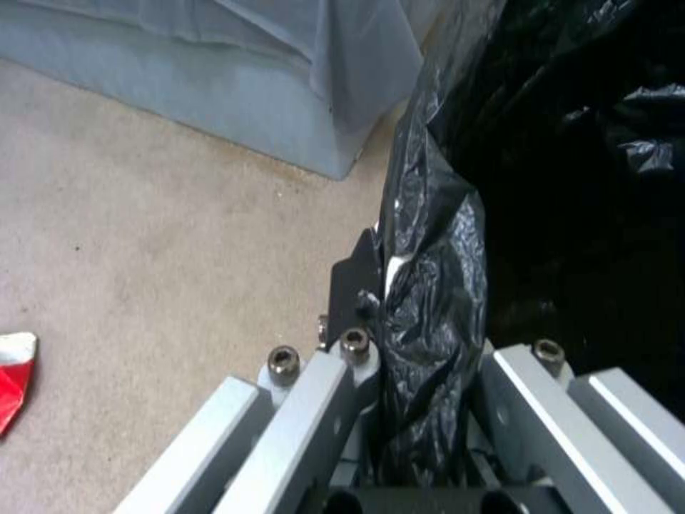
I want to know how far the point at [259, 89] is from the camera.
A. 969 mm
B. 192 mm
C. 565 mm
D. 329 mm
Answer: C.
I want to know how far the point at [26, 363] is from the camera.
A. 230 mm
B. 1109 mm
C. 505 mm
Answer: C.
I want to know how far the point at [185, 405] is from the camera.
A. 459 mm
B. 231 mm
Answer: A.
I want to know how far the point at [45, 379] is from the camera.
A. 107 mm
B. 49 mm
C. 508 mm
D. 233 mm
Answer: C.
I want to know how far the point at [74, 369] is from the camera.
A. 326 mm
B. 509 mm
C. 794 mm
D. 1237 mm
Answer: B.
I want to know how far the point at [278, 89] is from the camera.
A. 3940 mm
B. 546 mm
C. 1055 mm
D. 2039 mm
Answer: B.
